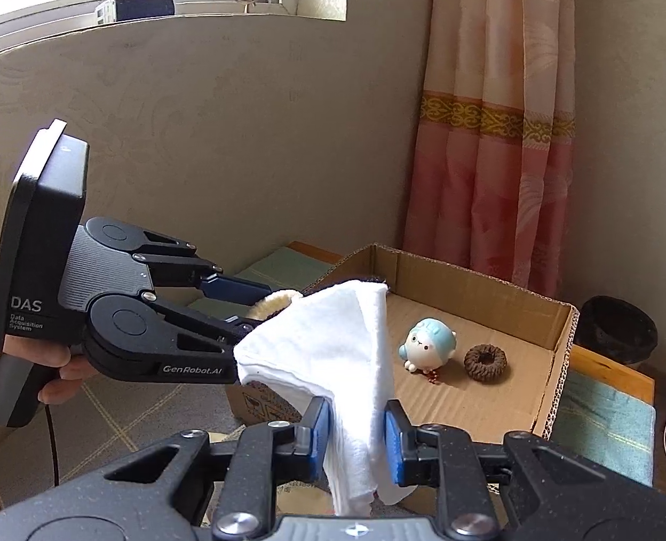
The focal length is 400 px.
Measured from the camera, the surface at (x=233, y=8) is 0.470 m away.
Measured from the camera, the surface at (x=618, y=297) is 0.987 m away.
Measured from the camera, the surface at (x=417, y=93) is 0.786 m away.
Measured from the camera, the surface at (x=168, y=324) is 0.178 m away.
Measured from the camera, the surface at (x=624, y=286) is 0.966 m away.
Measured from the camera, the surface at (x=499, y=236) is 0.800 m away.
